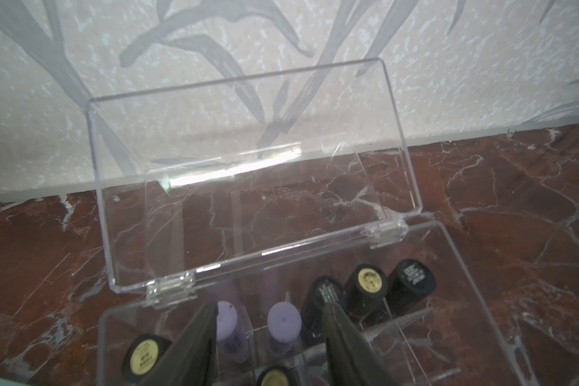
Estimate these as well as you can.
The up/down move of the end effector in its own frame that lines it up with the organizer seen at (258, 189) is 35 millimeters down.
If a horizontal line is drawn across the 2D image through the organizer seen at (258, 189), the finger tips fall below it.
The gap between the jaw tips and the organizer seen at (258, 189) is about 190 millimeters.
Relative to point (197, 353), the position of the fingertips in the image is higher.
